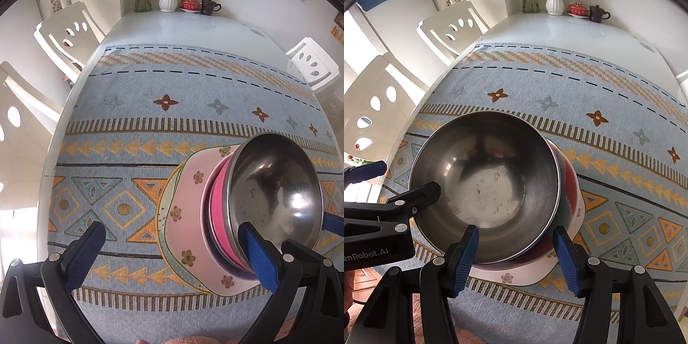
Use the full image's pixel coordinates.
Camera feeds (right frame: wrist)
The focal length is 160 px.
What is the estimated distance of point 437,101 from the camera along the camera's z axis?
0.323 meters

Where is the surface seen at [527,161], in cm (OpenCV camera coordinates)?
(1.0, -0.9, 14.0)

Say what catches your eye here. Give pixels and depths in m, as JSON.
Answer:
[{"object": "steel bowl", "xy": [483, 185], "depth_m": 0.159}]

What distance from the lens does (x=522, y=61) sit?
0.340 metres

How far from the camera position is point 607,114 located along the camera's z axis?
26.3 cm

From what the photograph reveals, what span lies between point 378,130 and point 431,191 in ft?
1.383

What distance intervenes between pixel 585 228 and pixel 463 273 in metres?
0.183

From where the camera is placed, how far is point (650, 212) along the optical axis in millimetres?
195

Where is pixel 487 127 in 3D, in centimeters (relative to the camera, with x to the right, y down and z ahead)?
(-2.4, -3.9, 13.6)

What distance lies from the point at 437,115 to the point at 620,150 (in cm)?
36.0

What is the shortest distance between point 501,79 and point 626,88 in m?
0.295

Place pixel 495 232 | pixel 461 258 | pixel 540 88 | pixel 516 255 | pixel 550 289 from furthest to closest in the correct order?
pixel 540 88
pixel 550 289
pixel 495 232
pixel 516 255
pixel 461 258

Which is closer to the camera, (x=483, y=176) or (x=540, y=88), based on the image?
(x=483, y=176)

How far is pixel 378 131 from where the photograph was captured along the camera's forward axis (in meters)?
0.337

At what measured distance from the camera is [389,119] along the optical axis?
1.186 ft

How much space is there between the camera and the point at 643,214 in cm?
19.6

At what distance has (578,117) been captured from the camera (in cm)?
26.6

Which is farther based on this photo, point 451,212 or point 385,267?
point 385,267
